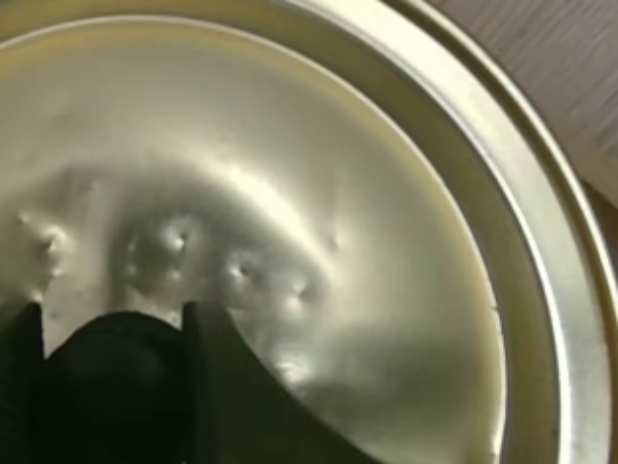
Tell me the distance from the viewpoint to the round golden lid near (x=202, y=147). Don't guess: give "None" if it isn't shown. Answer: 0.142 m
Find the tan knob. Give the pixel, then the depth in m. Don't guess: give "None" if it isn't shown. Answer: None
